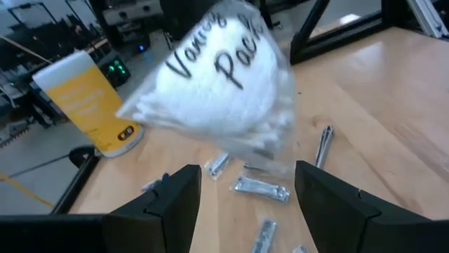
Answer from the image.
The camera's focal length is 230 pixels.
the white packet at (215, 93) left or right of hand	left
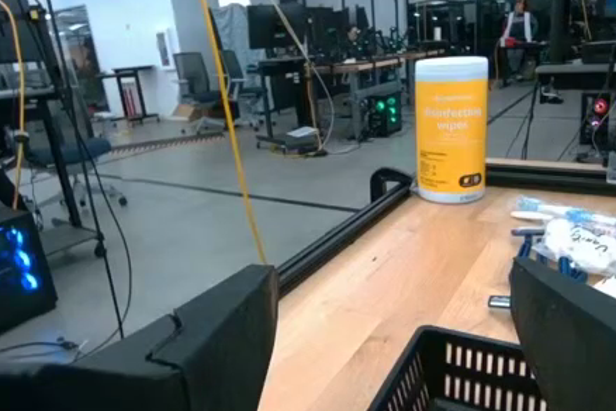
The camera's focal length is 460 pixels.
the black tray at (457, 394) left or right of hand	right
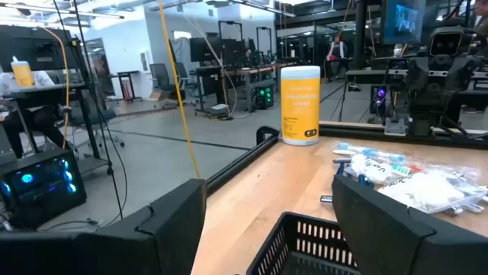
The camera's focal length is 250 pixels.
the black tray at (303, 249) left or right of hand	right
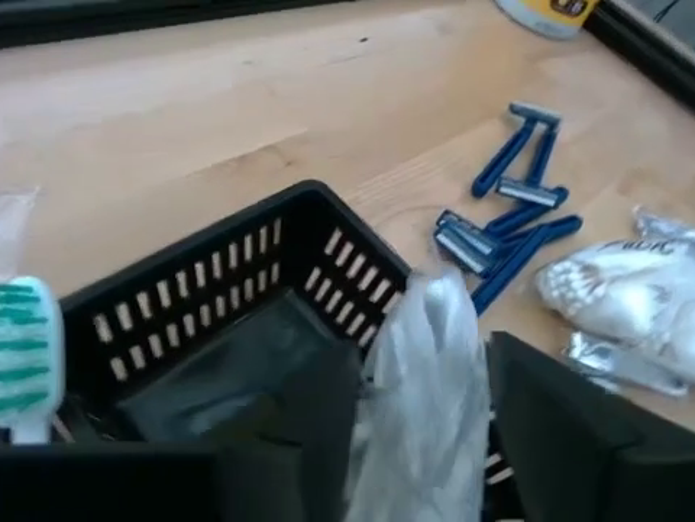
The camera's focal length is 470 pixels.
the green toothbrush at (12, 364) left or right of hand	left
